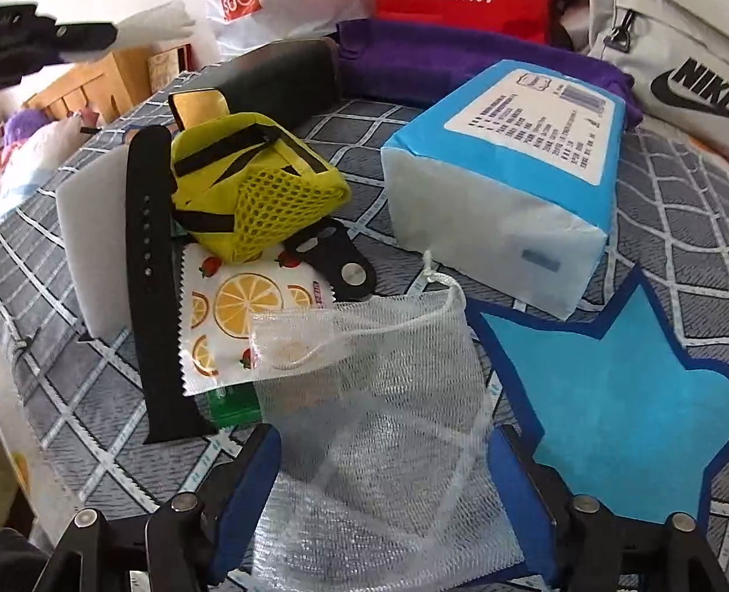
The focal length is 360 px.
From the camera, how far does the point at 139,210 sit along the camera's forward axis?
12.5 cm

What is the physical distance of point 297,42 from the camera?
0.25 meters

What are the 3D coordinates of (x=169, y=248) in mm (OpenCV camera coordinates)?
(-76, -20, 127)

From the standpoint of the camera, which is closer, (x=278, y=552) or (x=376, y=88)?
(x=278, y=552)

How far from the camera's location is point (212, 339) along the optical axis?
0.12 m

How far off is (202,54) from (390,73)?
2.403 feet

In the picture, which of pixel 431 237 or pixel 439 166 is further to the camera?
pixel 431 237

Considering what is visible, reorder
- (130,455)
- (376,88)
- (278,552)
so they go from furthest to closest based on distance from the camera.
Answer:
1. (376,88)
2. (130,455)
3. (278,552)

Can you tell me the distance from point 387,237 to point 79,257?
15.1cm

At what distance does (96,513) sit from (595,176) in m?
0.19

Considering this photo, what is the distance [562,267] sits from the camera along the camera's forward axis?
0.390 ft

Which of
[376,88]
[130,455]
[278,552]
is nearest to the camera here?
[278,552]

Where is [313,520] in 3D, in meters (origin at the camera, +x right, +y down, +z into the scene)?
(-0.018, 0.073, 0.102)

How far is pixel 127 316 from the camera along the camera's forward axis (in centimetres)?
13.7

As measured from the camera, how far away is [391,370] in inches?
5.16

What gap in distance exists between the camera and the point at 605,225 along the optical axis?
0.329 ft

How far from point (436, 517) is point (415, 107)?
0.28 meters

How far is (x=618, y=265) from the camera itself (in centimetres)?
15.3

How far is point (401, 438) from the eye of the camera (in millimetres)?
117

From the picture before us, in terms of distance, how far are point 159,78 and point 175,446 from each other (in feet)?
3.28

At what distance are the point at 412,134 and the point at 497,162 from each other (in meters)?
0.04

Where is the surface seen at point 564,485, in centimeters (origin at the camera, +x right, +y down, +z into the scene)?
(4.9, 4.6, 7.0)
